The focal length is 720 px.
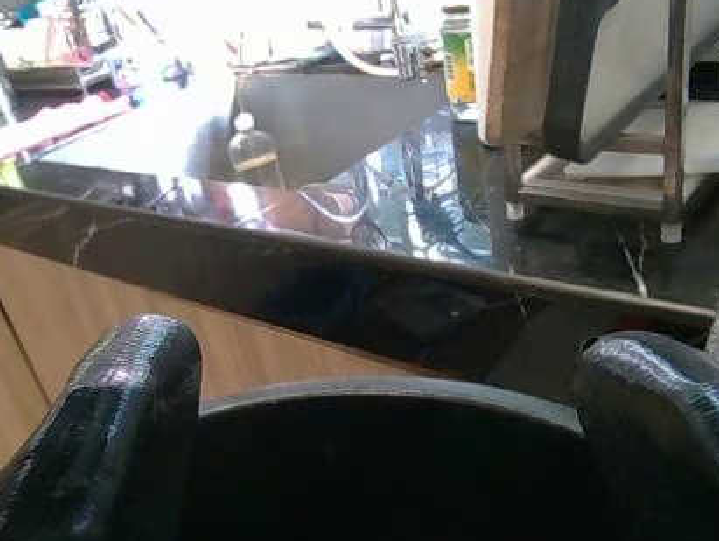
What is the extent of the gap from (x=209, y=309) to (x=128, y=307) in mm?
151

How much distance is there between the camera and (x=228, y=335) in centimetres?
77.8

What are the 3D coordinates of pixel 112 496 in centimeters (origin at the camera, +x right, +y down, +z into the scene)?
(-2.2, 2.0, 6.3)

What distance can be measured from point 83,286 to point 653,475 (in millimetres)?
914

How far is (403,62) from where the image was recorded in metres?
1.044

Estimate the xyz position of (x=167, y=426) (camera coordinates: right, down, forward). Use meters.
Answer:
(-0.021, 0.017, 0.078)

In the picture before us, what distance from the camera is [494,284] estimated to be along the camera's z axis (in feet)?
1.667

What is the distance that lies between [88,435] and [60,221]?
2.905 ft

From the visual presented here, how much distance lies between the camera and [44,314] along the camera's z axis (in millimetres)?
992

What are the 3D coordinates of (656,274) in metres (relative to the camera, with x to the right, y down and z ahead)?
(0.191, 0.002, 0.467)

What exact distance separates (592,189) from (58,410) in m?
0.514

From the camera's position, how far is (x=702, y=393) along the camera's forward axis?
0.076m

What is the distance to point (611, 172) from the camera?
54.4 cm

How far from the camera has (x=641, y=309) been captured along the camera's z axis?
0.442 metres

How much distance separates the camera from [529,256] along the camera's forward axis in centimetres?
51.9

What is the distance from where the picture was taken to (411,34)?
1.031 meters

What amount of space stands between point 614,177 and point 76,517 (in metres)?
0.535

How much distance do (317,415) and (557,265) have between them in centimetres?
30.0
